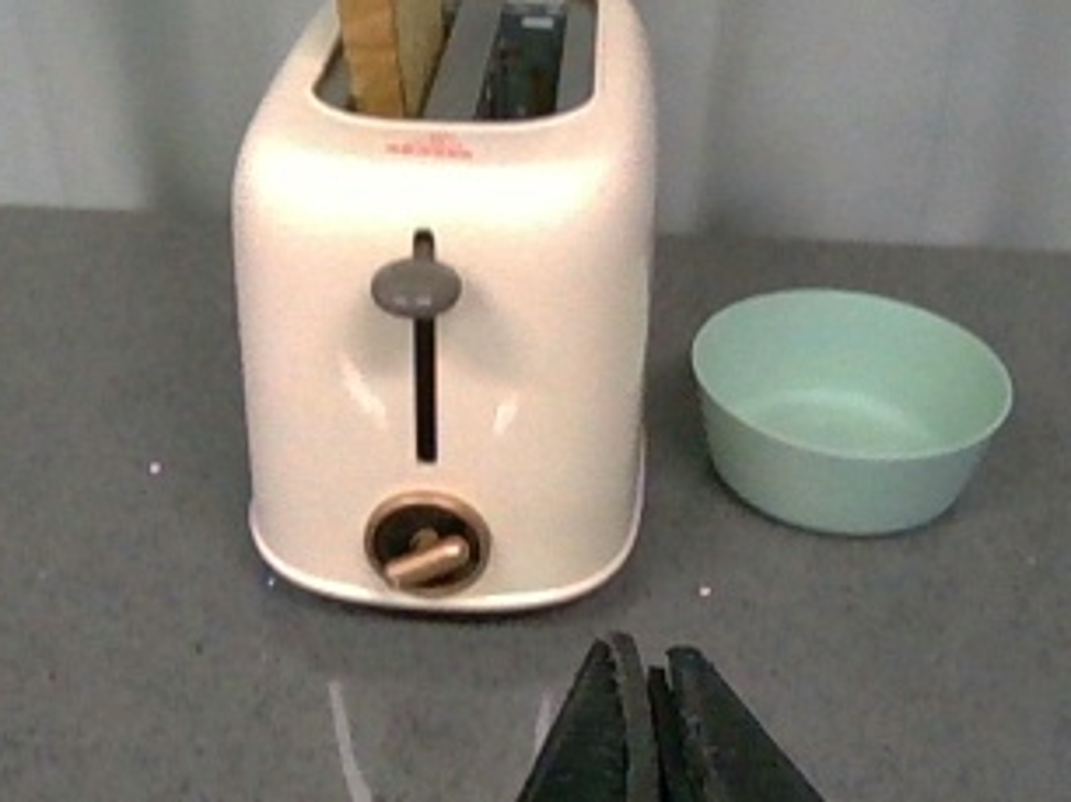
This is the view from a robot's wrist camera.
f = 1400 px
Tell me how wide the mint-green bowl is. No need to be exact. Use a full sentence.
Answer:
To grasp the mint-green bowl, the gripper must open about 0.11 meters.
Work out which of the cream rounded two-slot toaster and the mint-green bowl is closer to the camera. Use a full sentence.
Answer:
Between the cream rounded two-slot toaster and the mint-green bowl, the one more in the foreground is the cream rounded two-slot toaster.
